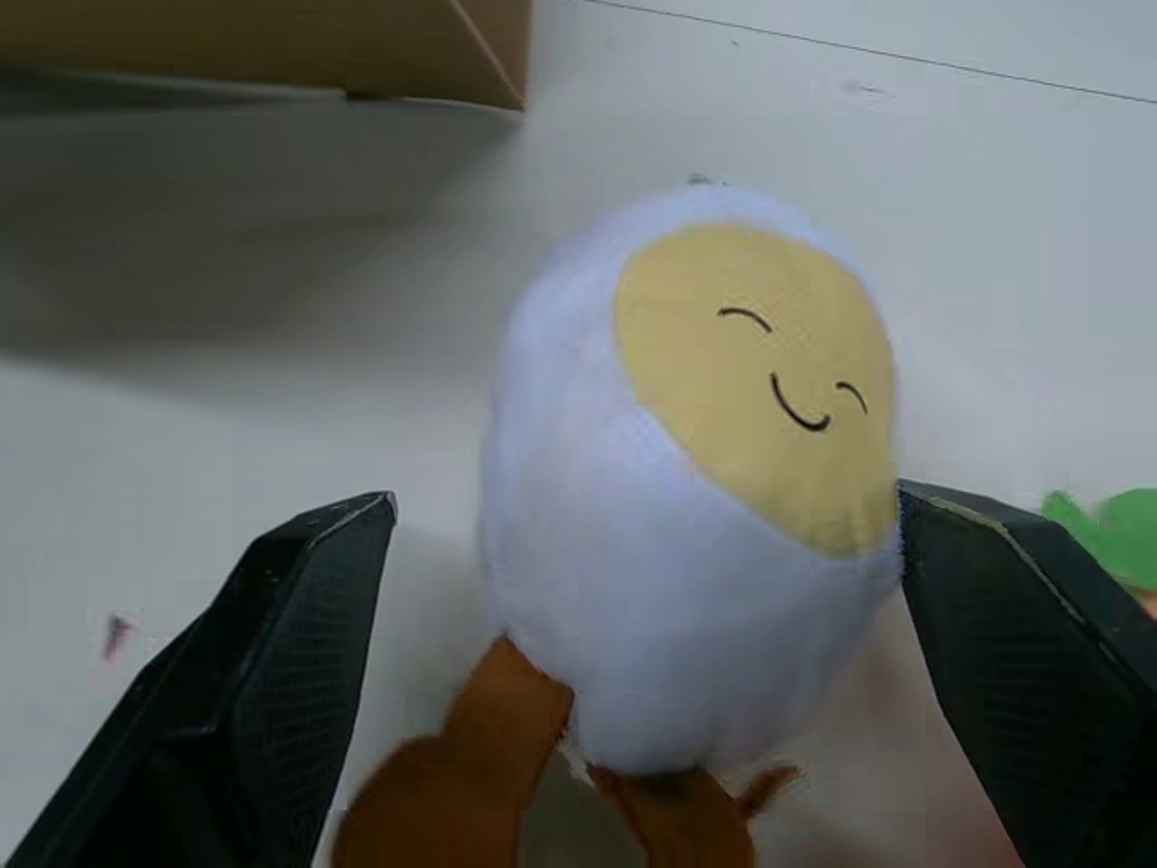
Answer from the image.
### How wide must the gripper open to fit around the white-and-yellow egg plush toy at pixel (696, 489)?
5.5 centimeters or so.

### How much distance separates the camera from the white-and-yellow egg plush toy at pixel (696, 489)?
Estimated at 7.6 centimeters.

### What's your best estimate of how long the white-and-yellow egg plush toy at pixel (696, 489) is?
8.4 centimeters end to end.

